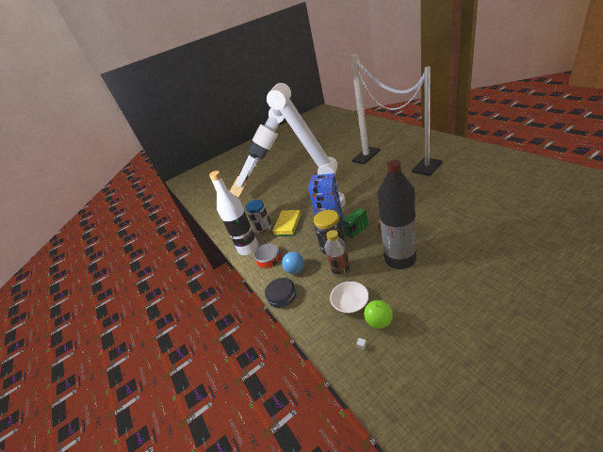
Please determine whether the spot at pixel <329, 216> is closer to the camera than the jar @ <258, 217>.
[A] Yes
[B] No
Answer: A
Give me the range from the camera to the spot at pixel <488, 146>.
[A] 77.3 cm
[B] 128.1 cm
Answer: B
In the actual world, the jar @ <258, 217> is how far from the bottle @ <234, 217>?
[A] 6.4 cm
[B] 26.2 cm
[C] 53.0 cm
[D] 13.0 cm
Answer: D
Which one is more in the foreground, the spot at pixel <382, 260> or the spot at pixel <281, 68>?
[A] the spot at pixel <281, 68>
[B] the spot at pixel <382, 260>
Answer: B
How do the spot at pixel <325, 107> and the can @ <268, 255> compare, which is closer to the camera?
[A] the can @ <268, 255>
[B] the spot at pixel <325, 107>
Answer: A
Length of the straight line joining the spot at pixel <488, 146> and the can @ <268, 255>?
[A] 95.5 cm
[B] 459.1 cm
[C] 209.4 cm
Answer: A
